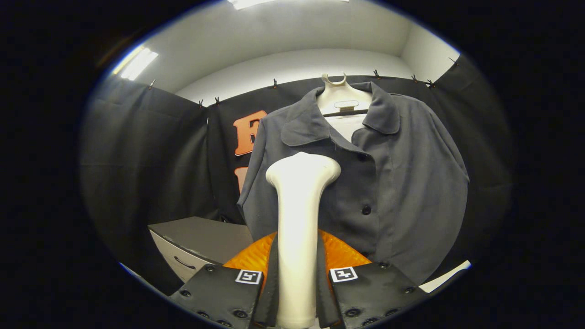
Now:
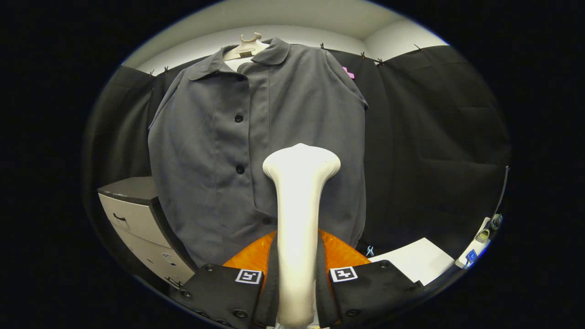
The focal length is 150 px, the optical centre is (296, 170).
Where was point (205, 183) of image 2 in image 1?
hidden
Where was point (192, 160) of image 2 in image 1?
hidden
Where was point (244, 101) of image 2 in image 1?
[373, 189]
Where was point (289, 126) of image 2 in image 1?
[414, 216]
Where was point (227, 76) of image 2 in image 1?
[342, 150]
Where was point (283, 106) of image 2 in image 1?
[409, 193]
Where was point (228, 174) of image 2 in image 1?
hidden
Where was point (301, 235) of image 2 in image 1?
on the gripper
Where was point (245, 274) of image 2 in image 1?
on the gripper
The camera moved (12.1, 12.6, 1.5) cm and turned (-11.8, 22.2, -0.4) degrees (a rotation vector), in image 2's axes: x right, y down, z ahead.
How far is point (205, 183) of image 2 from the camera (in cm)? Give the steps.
Same point in image 1: hidden, so can't triangulate
Depth by eye: about 23.1 cm
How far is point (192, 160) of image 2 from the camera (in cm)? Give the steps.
Same point in image 1: hidden, so can't triangulate
Depth by eye: about 22.6 cm
